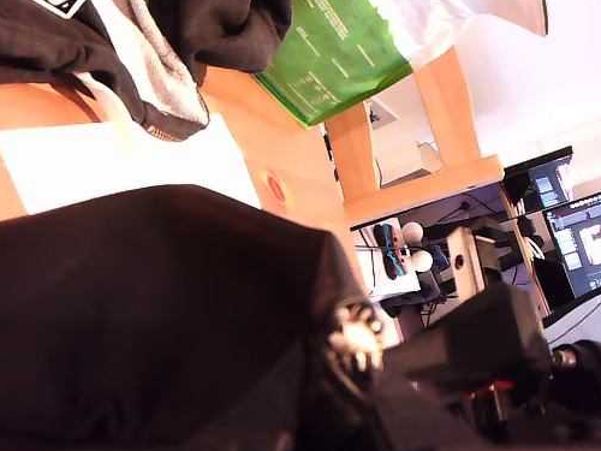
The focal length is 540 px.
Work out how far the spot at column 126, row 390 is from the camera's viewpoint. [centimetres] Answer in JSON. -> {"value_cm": 18.1}
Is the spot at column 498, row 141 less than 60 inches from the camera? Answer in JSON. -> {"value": false}
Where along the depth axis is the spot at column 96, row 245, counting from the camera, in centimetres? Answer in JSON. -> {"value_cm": 18.6}
